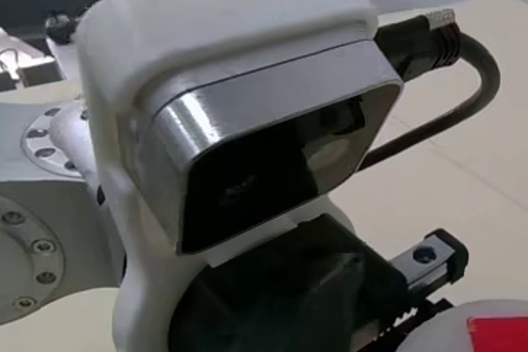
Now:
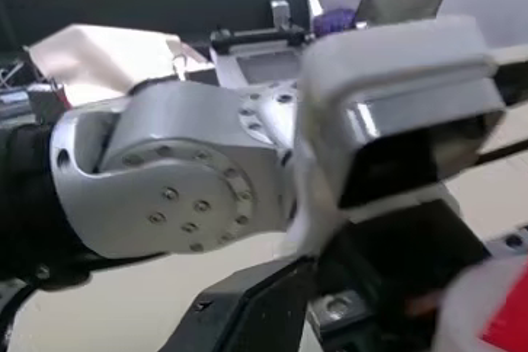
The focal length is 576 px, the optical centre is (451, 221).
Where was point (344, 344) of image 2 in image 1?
moved
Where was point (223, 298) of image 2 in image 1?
on the gripper
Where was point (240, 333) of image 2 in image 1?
on the gripper
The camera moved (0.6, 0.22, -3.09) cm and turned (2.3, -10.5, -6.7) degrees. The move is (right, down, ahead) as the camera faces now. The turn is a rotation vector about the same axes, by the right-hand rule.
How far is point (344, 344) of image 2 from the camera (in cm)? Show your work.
Match in image 1: it moved, so can't triangulate
Estimated depth: about 15.2 cm
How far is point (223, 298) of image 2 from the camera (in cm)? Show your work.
Match in image 1: it moves with the camera, so can't triangulate
Estimated depth: about 7.9 cm
